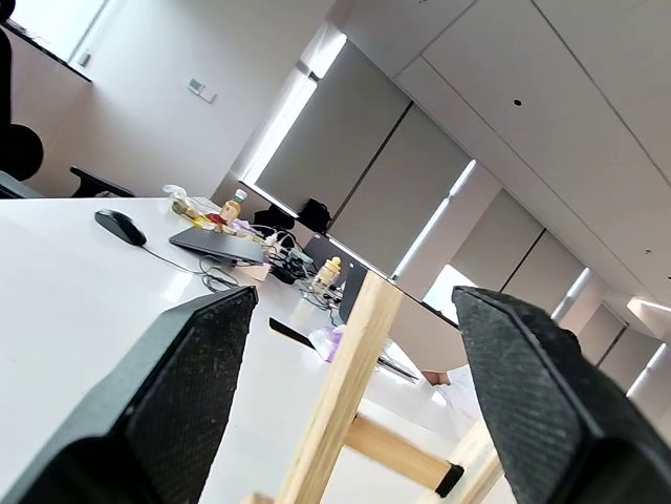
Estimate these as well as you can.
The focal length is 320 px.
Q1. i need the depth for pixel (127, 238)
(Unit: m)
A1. It's 0.639 m away.

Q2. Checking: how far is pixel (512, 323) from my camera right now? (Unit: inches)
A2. Approximately 2.7 in.

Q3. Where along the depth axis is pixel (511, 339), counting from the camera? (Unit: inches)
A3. Roughly 2.7 in.

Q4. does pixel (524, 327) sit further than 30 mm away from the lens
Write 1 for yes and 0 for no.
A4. 1

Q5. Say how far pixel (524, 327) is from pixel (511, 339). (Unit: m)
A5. Best guess: 0.004 m.

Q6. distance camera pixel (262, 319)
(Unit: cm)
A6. Approximately 71.6 cm.

